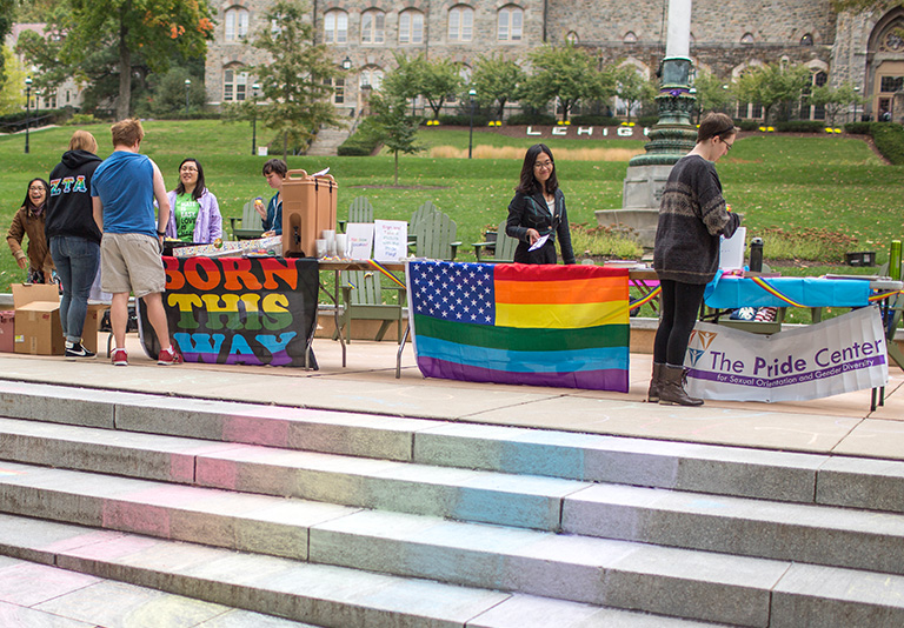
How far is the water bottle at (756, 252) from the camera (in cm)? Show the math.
Opposite edges: (757, 237), (755, 272)
Real size ~ 30.3 cm
Size in pixels = sqrt((757 - 755)**2 + (272 - 237)**2) = 35 px
Focal length ~ 920 px
Depth = focal length * real size / size in pixels = 920 * 30.3 / 35 = 796.5 cm
